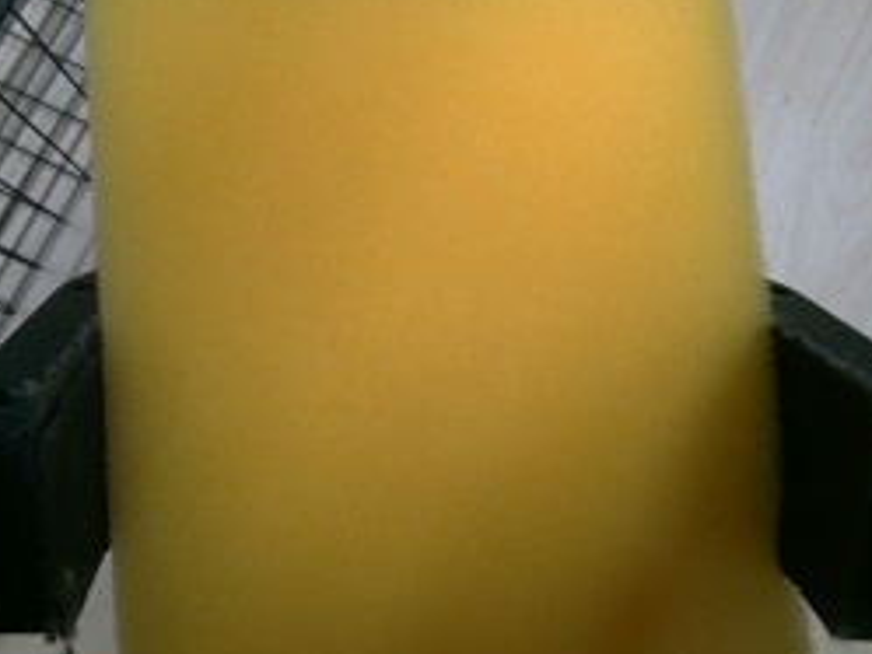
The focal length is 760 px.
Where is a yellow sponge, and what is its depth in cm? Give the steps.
Location: (439, 400)
Endpoints: (102, 331), (763, 296)
Size in pixels = √((763 - 102)² + (331 - 296)²) = 662 px
Physical size ≈ 6.9 cm
Distance from the camera = focal length · physical size / size in pixels = 760 · 6.9 / 662 = 7.9 cm
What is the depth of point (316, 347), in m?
0.075
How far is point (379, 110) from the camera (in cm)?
7.6
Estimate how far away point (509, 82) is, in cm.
7.7
